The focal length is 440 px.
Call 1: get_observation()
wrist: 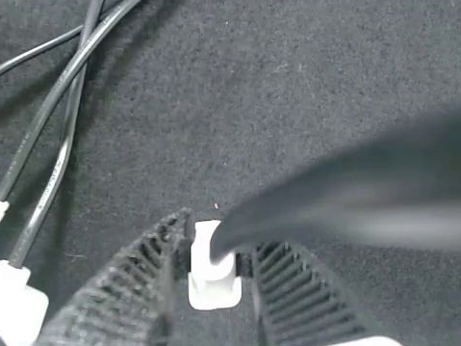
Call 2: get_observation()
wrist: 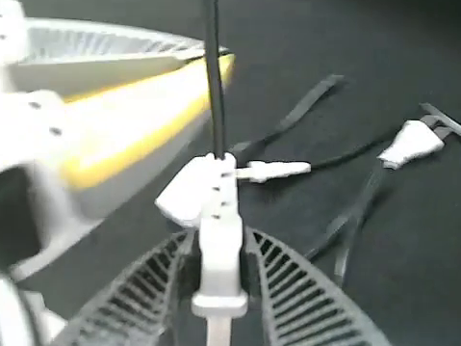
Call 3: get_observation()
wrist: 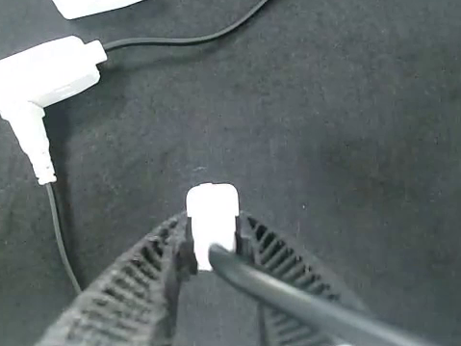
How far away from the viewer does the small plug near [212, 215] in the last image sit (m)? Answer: 0.126 m
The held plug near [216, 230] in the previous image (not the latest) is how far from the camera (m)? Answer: 0.118 m
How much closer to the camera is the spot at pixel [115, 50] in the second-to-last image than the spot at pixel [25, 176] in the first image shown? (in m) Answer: 0.031 m
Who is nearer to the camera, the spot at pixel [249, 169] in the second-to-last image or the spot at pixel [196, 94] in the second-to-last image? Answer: the spot at pixel [196, 94] in the second-to-last image
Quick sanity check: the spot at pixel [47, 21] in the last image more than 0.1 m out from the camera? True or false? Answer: true
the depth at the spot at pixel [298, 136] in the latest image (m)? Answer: 0.231 m
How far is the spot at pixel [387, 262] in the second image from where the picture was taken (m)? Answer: 0.271 m
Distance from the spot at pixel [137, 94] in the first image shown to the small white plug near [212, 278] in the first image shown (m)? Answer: 0.086 m
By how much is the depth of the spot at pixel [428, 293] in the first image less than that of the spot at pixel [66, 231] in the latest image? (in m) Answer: 0.060 m
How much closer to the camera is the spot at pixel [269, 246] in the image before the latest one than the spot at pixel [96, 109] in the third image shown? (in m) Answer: 0.107 m
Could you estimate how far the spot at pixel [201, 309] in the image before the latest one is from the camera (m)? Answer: 0.118 m
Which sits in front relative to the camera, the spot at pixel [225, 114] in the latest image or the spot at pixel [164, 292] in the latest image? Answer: the spot at pixel [164, 292] in the latest image
